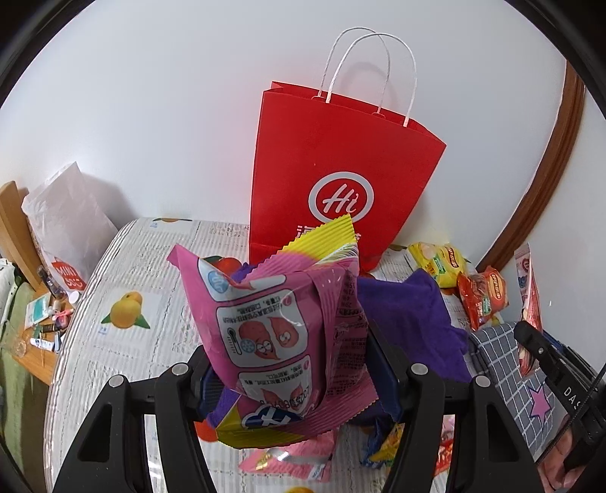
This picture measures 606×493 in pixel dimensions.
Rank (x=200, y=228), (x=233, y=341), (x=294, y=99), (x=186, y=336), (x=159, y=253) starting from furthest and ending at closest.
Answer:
(x=200, y=228) → (x=159, y=253) → (x=186, y=336) → (x=294, y=99) → (x=233, y=341)

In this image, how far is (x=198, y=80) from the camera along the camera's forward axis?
0.812 ft

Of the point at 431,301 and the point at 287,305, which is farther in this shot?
the point at 431,301

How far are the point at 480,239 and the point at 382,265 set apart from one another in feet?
1.203

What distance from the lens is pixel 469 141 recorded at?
32.3 centimetres

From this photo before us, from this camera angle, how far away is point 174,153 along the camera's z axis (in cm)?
33.2

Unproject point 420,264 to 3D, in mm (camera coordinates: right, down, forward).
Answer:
(248, 2, 431)

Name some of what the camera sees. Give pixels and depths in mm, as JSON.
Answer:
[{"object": "crinkled pink pouch", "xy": [280, 330], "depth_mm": 72}, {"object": "white wall", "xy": [152, 95], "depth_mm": 246}]

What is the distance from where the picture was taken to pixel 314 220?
0.312 m

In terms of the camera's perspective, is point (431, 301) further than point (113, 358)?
Yes

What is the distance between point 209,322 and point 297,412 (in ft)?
0.167

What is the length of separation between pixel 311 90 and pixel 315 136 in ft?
0.385

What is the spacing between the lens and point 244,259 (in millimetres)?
394

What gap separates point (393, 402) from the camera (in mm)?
66

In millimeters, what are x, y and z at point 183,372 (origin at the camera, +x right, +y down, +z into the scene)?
(-42, 39, 69)

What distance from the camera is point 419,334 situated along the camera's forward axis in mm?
332

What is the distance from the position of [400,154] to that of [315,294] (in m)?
0.237

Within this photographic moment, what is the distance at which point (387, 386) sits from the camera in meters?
0.073
